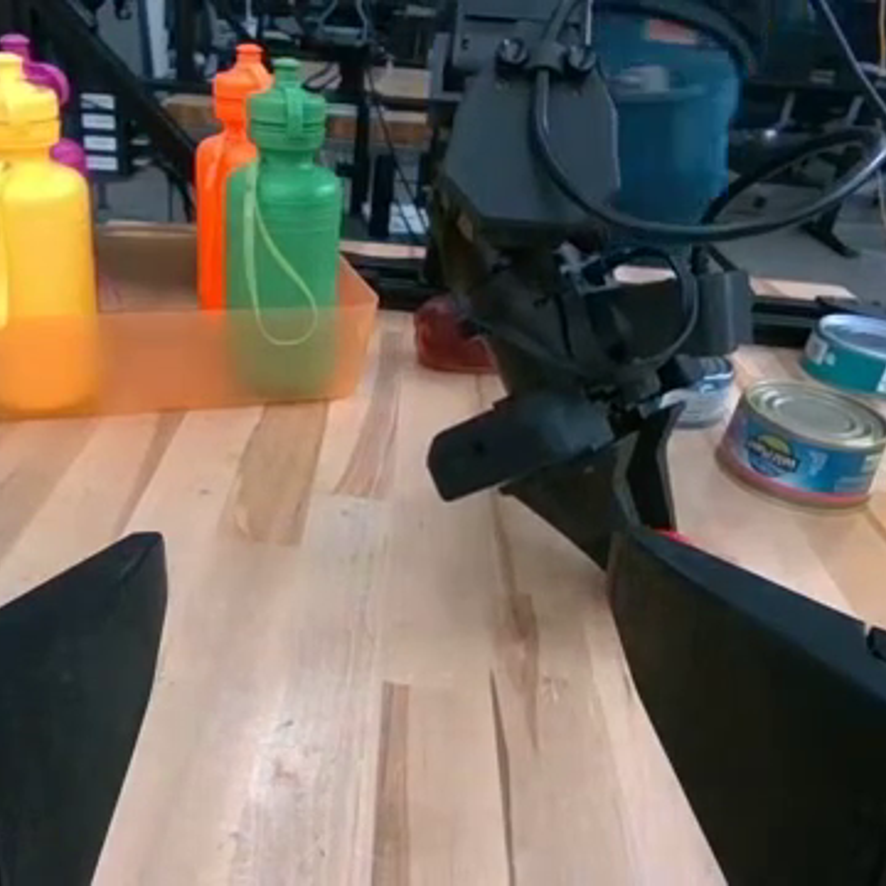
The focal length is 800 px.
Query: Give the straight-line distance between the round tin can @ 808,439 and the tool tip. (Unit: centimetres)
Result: around 41.3 cm
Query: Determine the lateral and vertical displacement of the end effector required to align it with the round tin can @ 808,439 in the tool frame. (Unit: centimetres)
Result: 25.1 cm to the right, then 9.9 cm down
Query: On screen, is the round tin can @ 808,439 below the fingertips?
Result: no
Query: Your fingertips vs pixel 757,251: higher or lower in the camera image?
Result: lower
